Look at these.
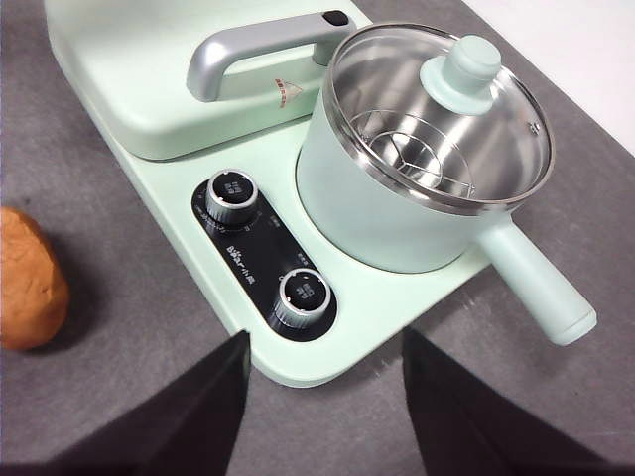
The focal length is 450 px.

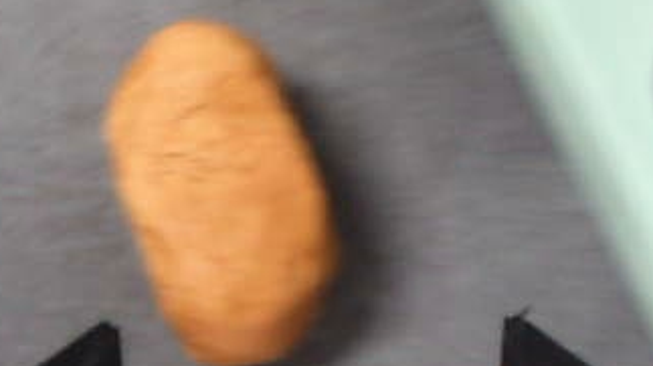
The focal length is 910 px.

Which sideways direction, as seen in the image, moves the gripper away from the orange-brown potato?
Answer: right
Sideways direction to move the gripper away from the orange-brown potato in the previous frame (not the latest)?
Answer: right
